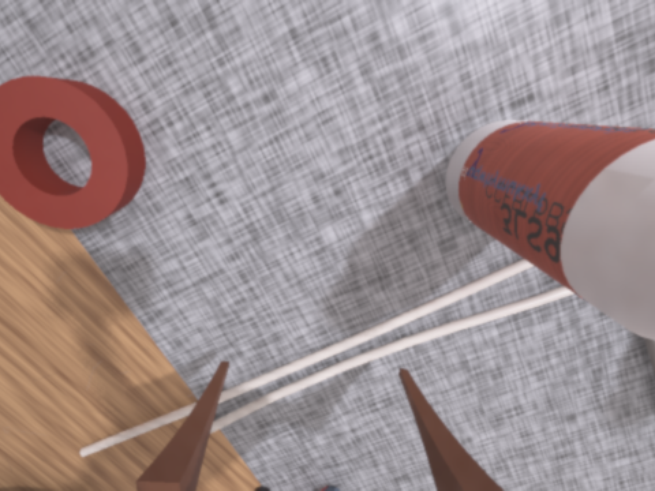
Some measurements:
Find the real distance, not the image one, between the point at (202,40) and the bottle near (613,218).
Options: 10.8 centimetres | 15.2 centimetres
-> 15.2 centimetres
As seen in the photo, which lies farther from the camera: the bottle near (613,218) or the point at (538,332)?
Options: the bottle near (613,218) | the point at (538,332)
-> the point at (538,332)
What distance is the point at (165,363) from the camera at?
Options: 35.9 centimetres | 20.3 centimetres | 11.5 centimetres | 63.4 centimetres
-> 20.3 centimetres
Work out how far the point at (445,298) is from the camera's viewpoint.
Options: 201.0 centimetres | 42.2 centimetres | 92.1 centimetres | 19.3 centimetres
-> 19.3 centimetres
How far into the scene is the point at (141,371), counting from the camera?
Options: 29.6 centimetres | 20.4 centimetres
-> 20.4 centimetres
